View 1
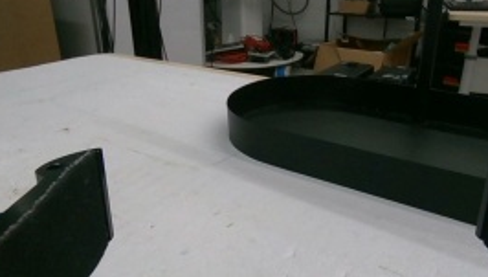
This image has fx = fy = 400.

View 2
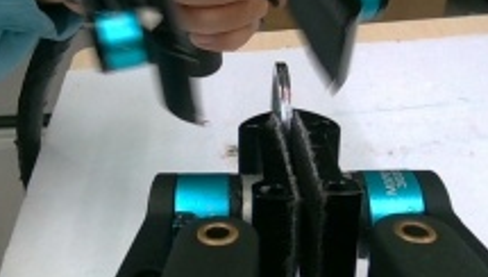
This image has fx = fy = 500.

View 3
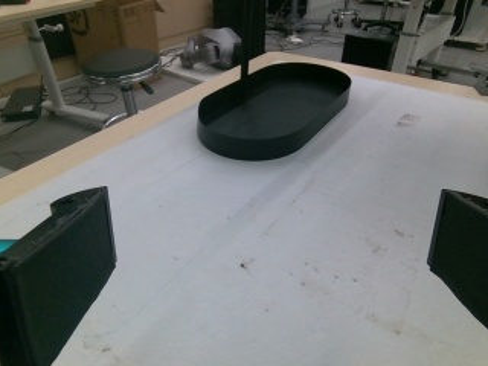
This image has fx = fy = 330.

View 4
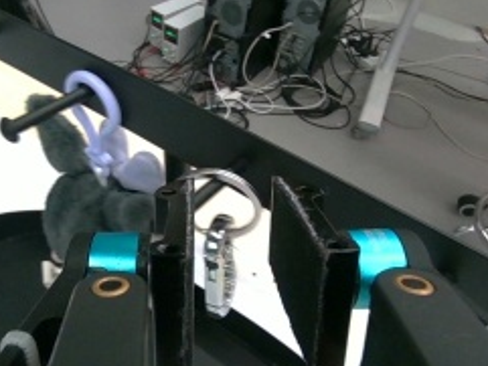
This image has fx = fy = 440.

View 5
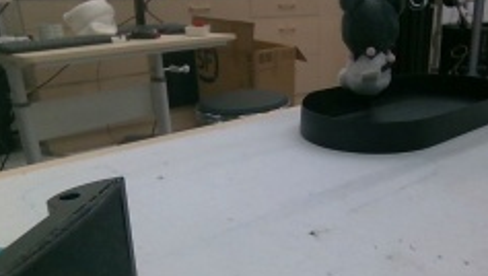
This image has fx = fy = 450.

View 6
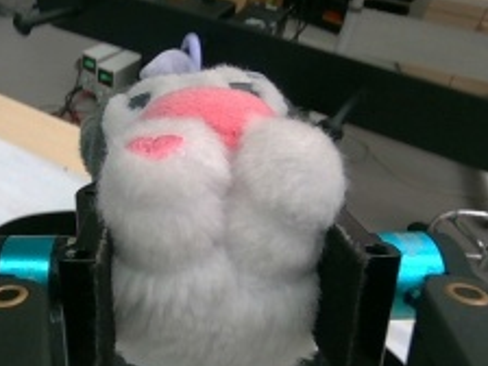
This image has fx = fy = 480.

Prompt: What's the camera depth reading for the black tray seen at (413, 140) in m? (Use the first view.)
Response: 0.330 m

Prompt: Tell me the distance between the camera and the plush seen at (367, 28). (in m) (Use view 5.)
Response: 0.467 m

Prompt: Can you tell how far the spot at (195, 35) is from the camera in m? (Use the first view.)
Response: 2.672 m

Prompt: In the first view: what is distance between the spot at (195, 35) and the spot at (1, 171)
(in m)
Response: 2.482 m

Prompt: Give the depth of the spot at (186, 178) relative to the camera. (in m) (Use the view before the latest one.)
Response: 0.370 m

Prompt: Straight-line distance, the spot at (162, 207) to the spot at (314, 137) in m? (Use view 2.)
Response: 0.032 m

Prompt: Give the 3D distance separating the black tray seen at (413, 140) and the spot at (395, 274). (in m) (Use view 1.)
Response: 0.171 m

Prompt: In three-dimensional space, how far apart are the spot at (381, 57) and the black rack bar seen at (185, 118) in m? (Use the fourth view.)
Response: 1.748 m

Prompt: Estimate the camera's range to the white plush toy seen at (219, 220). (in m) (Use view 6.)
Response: 0.073 m

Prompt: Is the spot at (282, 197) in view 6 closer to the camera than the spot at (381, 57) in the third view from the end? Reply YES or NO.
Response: YES

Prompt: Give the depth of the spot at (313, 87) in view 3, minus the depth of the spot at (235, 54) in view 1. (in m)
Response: -2.476 m

